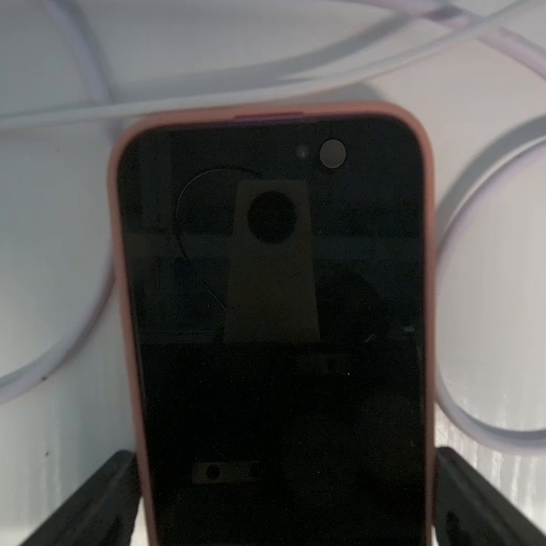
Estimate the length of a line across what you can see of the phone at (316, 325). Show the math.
Physical size ≈ 6.9 cm
Edges: (124, 331), (433, 322)
Size in pixels = √((433 − 124)² + (331 − 322)²) = 309 px
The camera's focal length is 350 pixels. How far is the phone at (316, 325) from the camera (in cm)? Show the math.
Distance from the camera = focal length × physical size / size in pixels = 350 × 6.9 / 309 = 7.8 cm
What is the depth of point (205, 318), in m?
0.077
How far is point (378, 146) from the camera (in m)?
0.074
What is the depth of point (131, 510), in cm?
8.8
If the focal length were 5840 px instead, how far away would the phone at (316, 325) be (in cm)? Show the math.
Distance from the camera = focal length × physical size / size in pixels = 5840 × 6.9 / 309 = 130.4 cm
